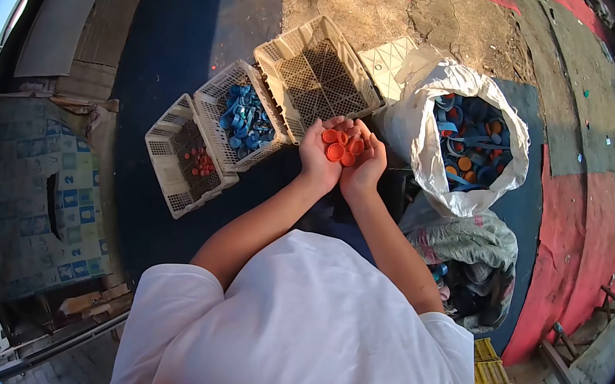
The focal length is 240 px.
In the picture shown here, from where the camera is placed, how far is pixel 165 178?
1.006m

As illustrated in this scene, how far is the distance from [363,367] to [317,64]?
107.4 cm

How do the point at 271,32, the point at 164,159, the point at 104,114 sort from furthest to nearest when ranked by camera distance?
the point at 104,114 → the point at 271,32 → the point at 164,159

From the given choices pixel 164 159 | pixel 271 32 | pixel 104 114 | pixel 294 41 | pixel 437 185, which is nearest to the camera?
pixel 437 185

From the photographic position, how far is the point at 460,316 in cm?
64.9

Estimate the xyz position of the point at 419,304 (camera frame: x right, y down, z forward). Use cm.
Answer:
(19.8, 19.6, 34.7)

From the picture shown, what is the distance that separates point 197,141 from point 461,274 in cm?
127.8

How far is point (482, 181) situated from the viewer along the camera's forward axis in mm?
493

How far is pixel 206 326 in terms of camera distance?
0.578 feet

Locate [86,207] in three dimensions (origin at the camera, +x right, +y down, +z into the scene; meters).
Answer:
(-2.076, 0.134, 1.473)

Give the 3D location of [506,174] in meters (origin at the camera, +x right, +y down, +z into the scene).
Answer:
(0.492, -0.044, 0.424)

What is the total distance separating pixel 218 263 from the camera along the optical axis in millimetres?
339

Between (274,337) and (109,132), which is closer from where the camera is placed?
(274,337)

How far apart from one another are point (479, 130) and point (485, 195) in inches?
7.15

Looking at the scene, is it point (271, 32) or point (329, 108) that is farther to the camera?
point (271, 32)

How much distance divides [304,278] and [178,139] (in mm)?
1143

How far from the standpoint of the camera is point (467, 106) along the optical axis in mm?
488

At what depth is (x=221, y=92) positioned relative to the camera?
38.43 inches

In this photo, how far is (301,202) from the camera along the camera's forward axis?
401mm

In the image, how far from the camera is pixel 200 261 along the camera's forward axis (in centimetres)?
34.2

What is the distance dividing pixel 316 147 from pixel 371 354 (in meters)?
0.333

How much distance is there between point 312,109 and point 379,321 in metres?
0.897

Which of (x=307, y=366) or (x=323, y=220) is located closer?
(x=307, y=366)
